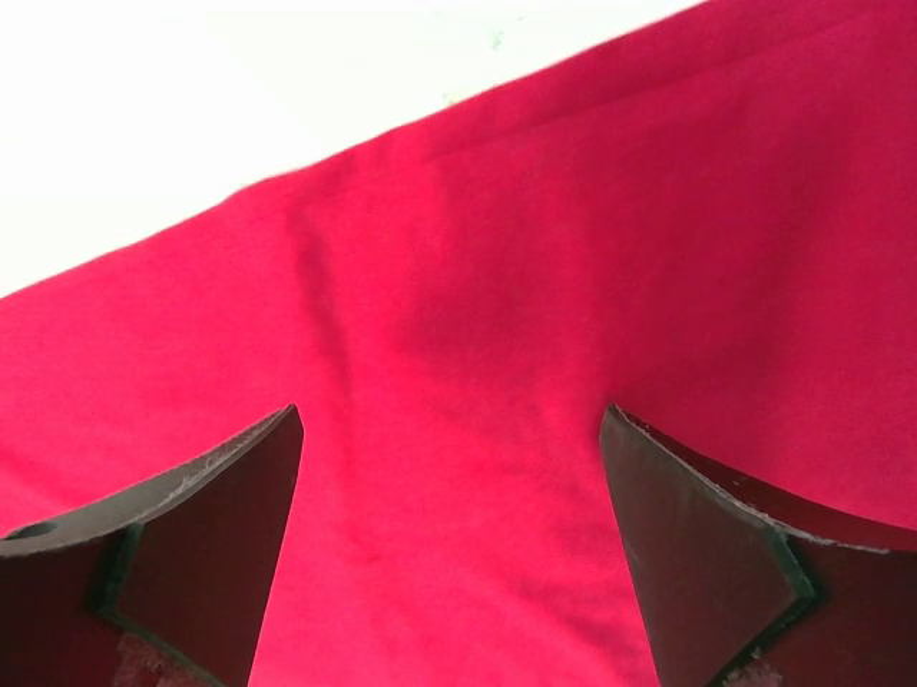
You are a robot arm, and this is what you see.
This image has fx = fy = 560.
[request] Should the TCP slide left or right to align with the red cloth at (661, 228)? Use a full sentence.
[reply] Relative to my fingers, the red cloth is on my right.
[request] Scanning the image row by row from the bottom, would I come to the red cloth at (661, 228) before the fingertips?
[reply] No.
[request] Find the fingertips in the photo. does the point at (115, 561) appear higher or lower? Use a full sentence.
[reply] In the photo, the point at (115, 561) appears lower than the fingertips.
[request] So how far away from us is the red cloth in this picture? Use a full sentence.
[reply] The camera sees the red cloth at a depth of 6 in.
